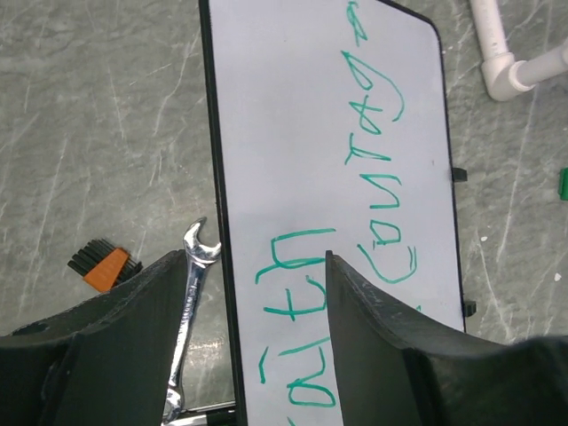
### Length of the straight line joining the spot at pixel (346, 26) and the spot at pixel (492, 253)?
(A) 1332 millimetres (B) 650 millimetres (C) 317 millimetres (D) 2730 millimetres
(C) 317 millimetres

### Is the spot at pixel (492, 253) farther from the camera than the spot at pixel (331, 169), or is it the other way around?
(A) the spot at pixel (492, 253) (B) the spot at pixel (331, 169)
(A) the spot at pixel (492, 253)

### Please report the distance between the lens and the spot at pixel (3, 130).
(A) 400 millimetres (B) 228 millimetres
(A) 400 millimetres

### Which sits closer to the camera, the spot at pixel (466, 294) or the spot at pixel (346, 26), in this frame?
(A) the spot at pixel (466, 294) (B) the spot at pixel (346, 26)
(B) the spot at pixel (346, 26)

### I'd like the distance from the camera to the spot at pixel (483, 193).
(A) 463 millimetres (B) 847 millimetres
(A) 463 millimetres

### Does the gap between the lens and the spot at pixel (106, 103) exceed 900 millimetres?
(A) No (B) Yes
(A) No

